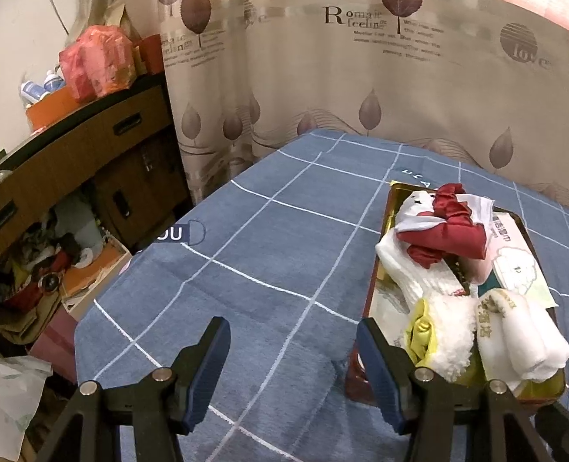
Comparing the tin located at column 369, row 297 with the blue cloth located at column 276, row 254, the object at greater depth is the blue cloth.
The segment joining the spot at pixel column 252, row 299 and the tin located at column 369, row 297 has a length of 110 mm.
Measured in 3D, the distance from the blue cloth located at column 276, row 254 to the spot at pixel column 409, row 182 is 249 mm.
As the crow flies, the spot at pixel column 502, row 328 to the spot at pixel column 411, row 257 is 84 mm.
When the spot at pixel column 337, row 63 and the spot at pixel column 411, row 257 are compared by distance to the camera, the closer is the spot at pixel column 411, row 257.
